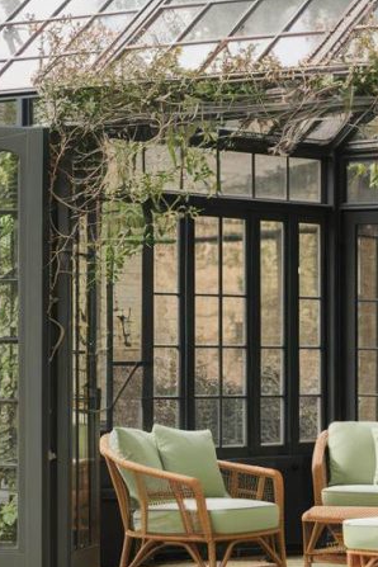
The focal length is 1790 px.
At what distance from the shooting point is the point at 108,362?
1059 cm

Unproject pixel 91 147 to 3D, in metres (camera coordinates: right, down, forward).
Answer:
(-0.50, -0.70, 9.23)

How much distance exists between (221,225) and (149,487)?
206 cm

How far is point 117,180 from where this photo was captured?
31.0 feet

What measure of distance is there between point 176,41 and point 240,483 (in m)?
3.28

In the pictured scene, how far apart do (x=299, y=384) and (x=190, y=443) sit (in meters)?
1.68

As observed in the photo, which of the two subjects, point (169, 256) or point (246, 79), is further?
point (169, 256)

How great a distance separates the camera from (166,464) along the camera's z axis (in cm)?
1003

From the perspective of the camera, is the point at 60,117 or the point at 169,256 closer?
the point at 60,117

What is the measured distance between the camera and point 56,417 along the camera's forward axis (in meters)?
9.05

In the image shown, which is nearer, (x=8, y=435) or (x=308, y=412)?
(x=8, y=435)

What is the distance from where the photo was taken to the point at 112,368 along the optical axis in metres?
10.6

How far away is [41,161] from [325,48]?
1540mm

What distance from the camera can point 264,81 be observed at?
8269 millimetres

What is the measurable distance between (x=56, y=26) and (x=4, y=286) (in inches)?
68.3

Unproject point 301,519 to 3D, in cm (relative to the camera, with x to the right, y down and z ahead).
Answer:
(69, 144, 1090)

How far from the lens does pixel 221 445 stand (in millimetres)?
11226

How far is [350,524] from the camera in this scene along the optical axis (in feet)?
29.0

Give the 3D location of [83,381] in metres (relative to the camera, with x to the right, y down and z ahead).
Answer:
(-0.55, 0.51, 9.29)

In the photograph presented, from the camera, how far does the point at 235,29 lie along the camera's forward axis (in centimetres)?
918

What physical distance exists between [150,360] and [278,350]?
1.14 metres
